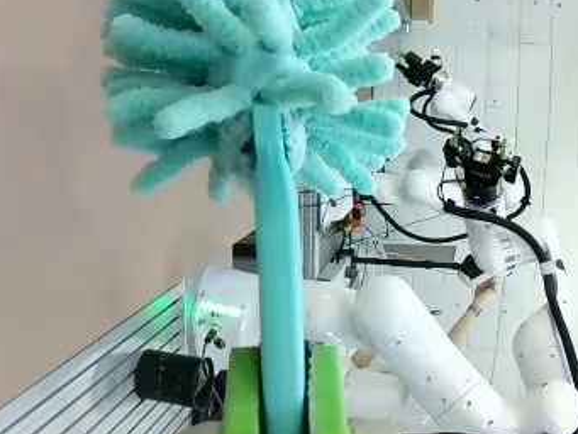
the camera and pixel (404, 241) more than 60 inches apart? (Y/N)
Y.

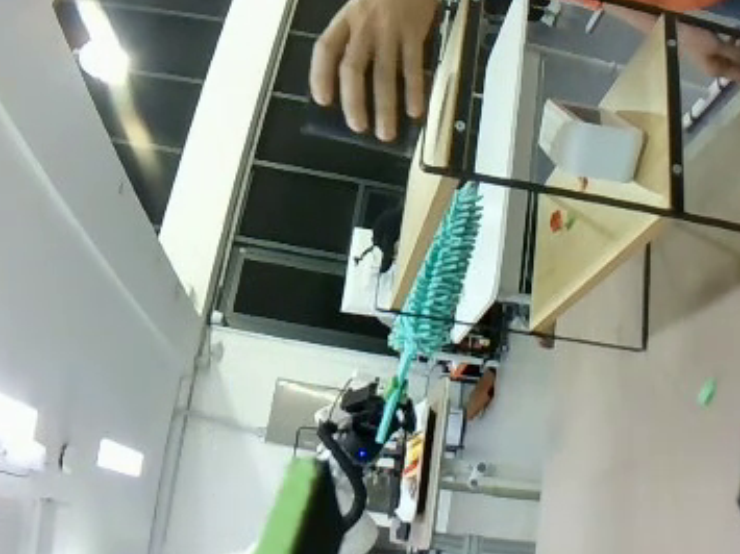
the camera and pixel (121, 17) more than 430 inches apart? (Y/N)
N.

